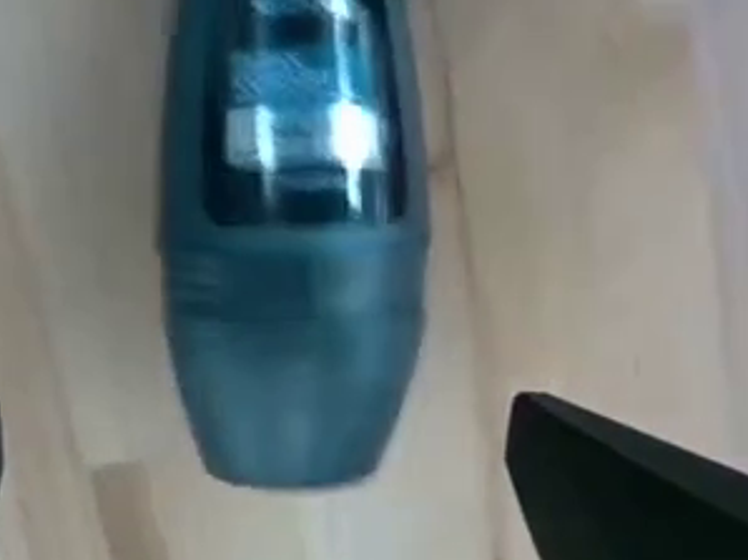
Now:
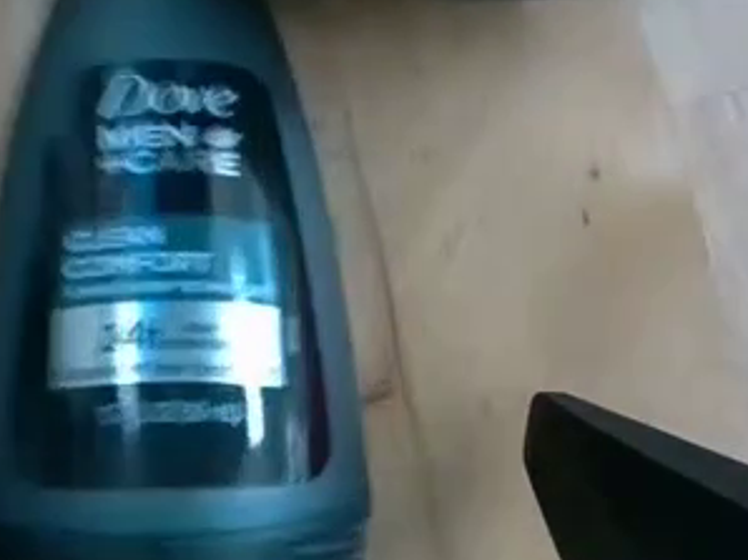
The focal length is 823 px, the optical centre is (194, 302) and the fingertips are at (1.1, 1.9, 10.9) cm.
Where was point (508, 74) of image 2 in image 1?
out of view
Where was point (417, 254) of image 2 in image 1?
[474, 67]
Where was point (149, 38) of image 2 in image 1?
out of view
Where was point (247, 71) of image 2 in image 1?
out of view
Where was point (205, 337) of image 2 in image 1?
[322, 129]
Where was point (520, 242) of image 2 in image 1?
[553, 60]
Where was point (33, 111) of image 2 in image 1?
out of view
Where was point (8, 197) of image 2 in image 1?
[184, 23]
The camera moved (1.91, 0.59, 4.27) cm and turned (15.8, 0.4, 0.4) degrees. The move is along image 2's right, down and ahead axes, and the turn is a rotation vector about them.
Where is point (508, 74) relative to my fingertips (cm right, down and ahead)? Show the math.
Match in image 1: out of view, so can't triangulate
Depth ≈ 11.6 cm
Right of the camera = (x − centre x) × depth / focal length = (508 − 194) × 11.6 / 823 = 4.4 cm
Down from the camera = (y − centre y) × depth / focal length = (74 − 302) × 11.6 / 823 = -3.2 cm
Offset = (right, down, depth) − fingertips = (4.4, -3.2, 11.6) − (1.1, 1.9, 10.9) = (3.3, -5.1, 0.7) cm
Between the fingers? no
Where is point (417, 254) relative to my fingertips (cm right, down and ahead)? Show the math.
Match in image 1: (474, 67)
Lens distortion: small
Corrected for the turn = (474, 67) rotated by (-15.8, -0.4, -0.4) degrees = (456, 298)
Parallax in y = 298 − 254 = 44 px
Pixels from centre = 298 − 302 = -4 px
Depth = (focal length × move down − pixels from centre × move ahead) / parallax = (823 × 0.59 − (-4) × 4.27) / 44 = (485.57 − (-17.08)) / 44 = 502.65 / 44 = 11.4 cm
Right of the camera = (x − centre x) × depth / focal length = (417 − 194) × 11.4 / 823 = 3.1 cm
Down from the camera = (y − centre y) × depth / focal length = (254 − 302) × 11.4 / 823 = -0.7 cm
Offset = (right, down, depth) − fingertips = (3.1, -0.7, 11.4) − (1.1, 1.9, 10.9) = (2.0, -2.6, 0.5) cm
Between the fingers? no
